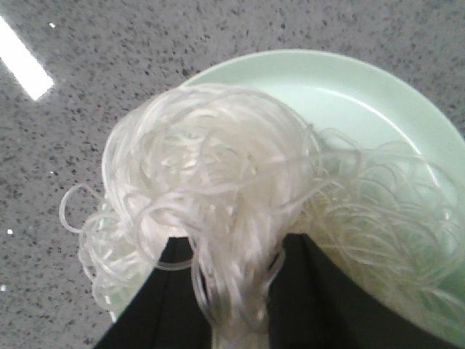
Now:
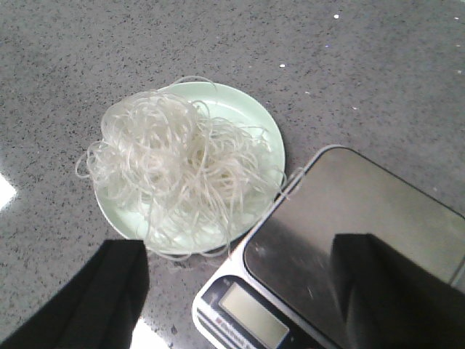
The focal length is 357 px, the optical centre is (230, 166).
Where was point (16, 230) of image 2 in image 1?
out of view
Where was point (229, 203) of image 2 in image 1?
out of view
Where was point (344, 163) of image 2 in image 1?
out of view
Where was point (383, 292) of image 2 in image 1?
on the gripper
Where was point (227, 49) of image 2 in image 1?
out of view
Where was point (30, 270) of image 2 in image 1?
out of view
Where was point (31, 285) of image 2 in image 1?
out of view
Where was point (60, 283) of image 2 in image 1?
out of view
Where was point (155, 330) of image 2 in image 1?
out of view
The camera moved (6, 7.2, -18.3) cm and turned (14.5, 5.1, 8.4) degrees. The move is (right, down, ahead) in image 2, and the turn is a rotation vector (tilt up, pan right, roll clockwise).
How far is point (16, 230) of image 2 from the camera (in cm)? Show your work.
Match in image 1: out of view, so can't triangulate
Depth ≈ 34.8 cm
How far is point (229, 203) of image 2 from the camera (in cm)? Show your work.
Match in image 1: out of view, so can't triangulate
Depth ≈ 29.7 cm
